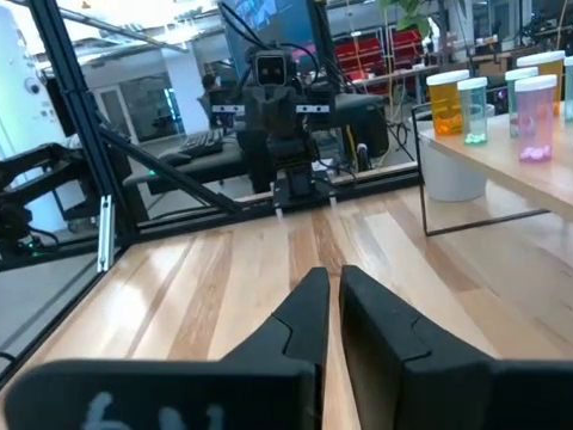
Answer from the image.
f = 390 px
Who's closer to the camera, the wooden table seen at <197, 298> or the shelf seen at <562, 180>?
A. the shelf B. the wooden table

A. the shelf

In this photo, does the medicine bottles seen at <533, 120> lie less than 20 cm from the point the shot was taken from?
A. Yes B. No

B. No

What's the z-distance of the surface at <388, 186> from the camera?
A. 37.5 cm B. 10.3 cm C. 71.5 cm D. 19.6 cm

C. 71.5 cm

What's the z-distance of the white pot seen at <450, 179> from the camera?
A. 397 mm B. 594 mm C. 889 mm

B. 594 mm

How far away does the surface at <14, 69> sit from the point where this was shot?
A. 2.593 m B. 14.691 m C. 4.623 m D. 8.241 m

A. 2.593 m

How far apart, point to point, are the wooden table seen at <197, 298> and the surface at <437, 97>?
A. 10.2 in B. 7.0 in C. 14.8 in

C. 14.8 in

